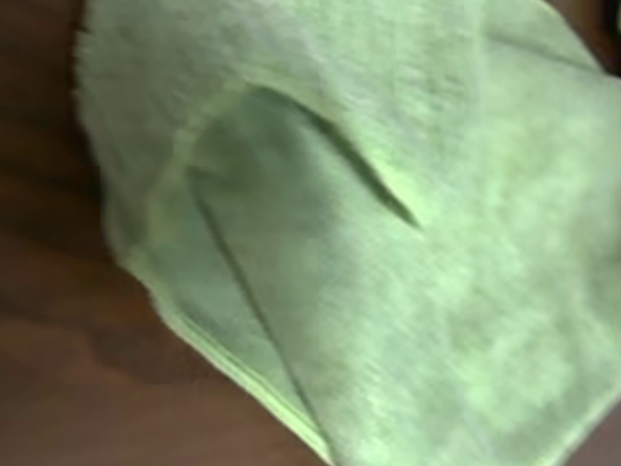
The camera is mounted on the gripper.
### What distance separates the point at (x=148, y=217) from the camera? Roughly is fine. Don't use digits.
Fourteen centimetres.

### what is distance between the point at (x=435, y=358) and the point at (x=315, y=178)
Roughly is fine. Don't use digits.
Seven centimetres.

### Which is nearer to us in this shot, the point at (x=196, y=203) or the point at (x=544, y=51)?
The point at (x=196, y=203).

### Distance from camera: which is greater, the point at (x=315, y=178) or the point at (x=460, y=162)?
The point at (x=460, y=162).

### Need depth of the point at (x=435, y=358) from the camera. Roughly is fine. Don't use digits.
Twenty-two centimetres.

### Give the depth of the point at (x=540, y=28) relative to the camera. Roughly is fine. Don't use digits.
Thirty centimetres.

